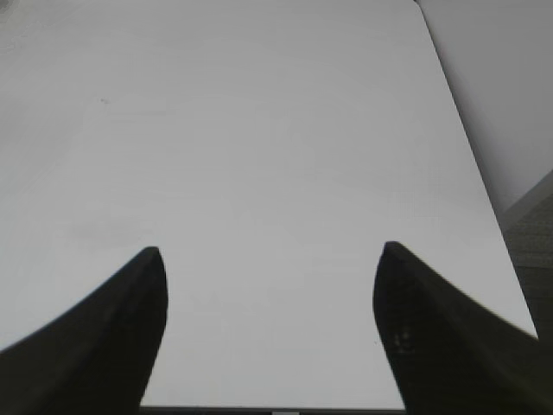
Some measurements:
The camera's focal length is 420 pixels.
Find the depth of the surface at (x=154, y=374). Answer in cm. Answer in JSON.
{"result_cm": 30.1}
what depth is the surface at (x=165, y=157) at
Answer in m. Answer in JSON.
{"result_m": 0.411}
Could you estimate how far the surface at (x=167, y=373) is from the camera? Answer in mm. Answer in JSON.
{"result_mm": 303}
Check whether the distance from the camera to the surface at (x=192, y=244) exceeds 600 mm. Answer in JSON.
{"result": false}
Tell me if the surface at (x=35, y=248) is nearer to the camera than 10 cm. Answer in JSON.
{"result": false}
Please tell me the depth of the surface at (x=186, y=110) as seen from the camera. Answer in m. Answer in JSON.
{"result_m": 0.452}
